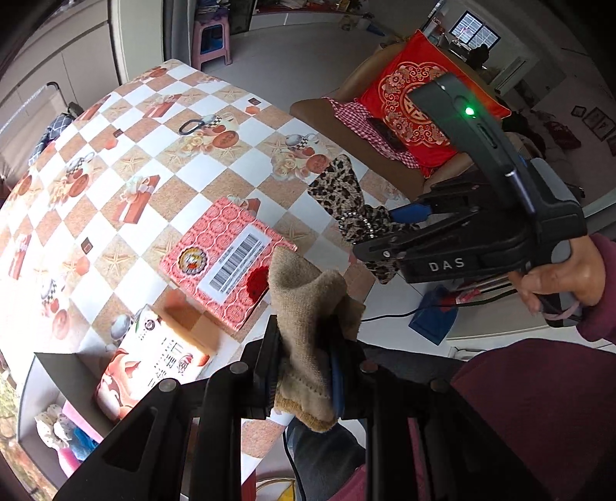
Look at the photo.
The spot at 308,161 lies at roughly 40 centimeters from the camera.
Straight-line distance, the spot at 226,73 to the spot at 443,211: 175 centimeters.
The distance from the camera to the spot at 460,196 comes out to 15 centimeters.
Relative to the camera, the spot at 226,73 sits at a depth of 119 centimeters.
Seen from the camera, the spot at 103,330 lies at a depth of 23 centimeters.
